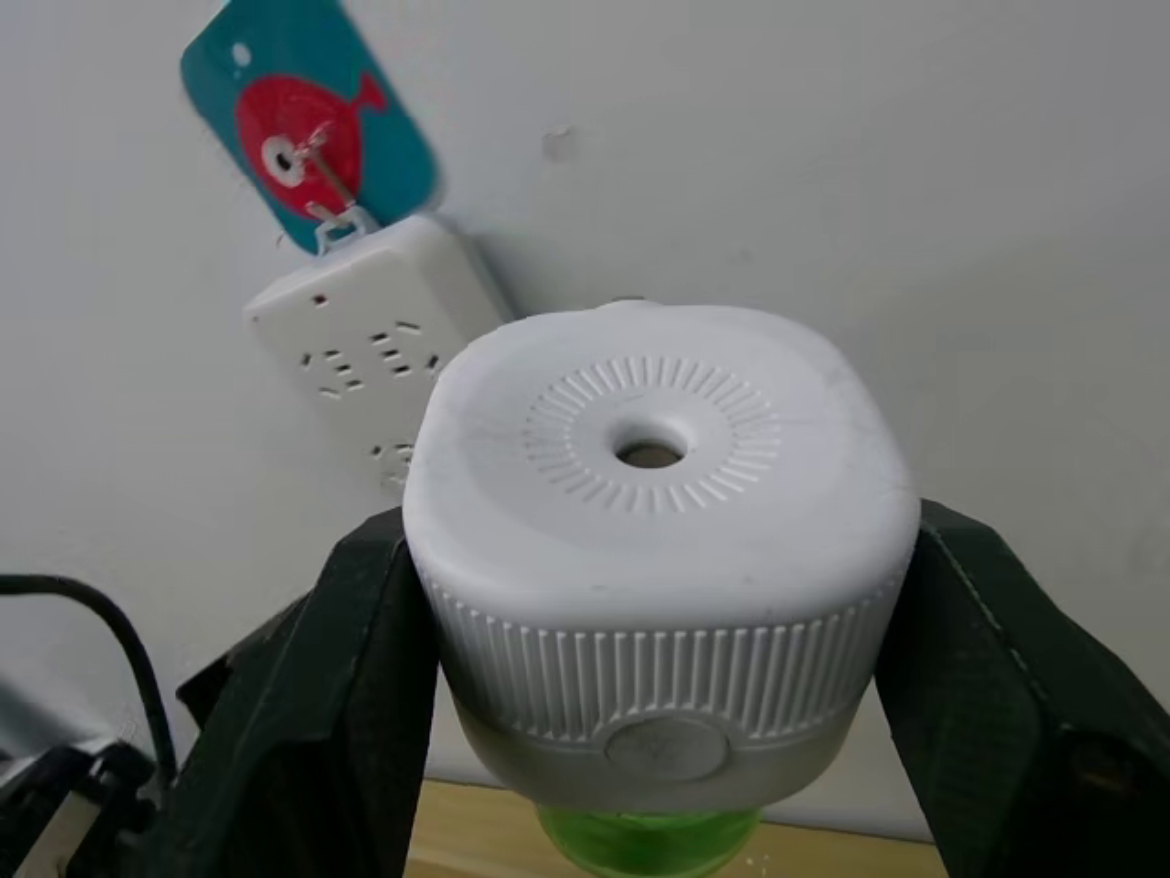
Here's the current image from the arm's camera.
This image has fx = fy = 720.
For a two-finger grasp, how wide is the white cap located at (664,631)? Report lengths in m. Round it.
0.05m.
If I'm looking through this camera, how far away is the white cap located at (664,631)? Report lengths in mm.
66mm.
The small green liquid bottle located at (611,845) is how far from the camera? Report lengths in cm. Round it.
10cm.
